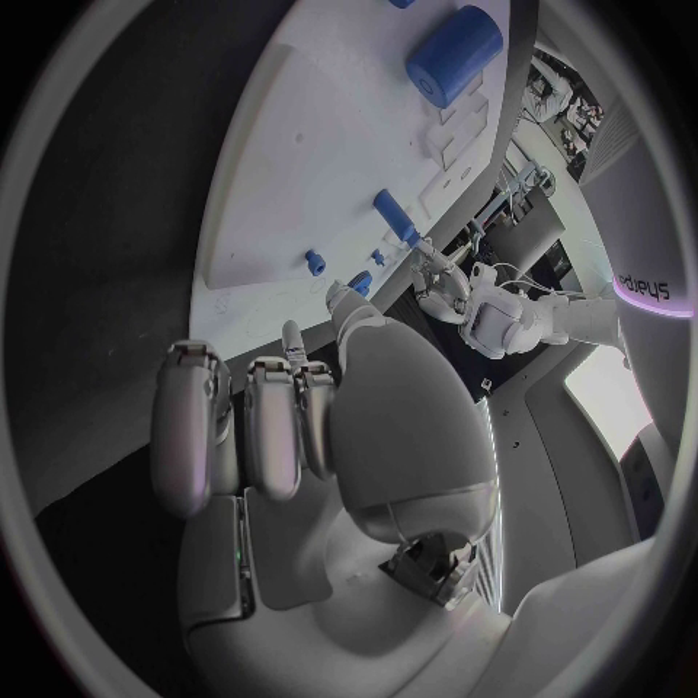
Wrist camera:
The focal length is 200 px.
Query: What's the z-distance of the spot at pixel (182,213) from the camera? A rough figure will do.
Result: Maybe 3 in.
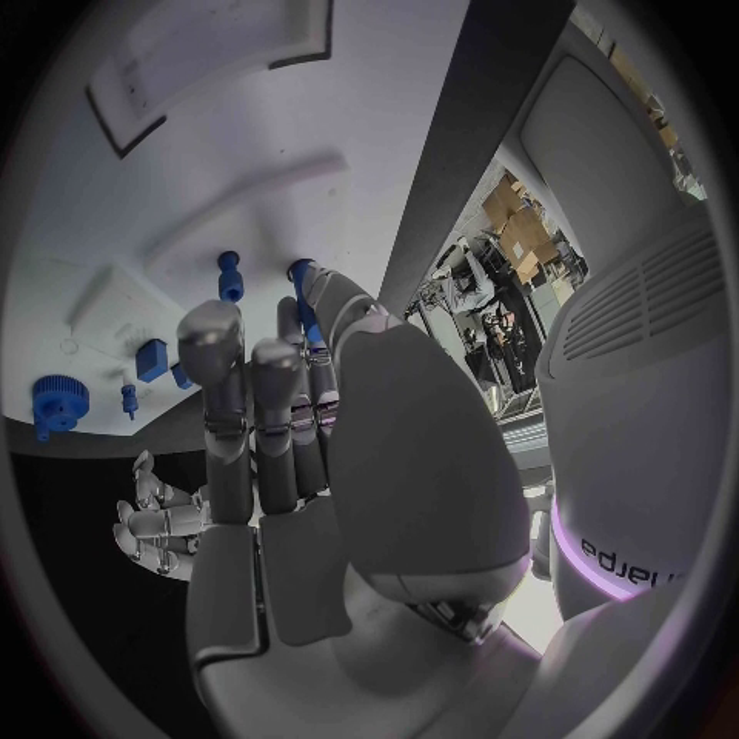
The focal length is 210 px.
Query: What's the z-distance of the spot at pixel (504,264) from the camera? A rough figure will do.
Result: Maybe 85 in.
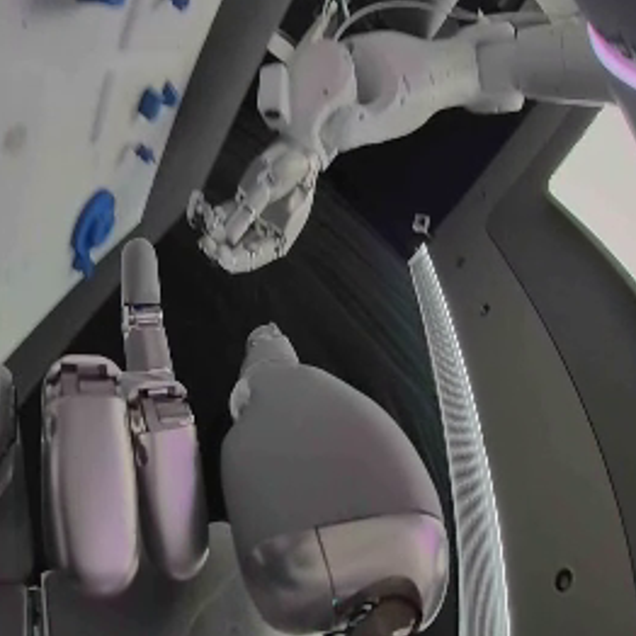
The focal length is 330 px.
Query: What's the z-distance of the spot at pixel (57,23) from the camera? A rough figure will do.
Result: Maybe 4 in.
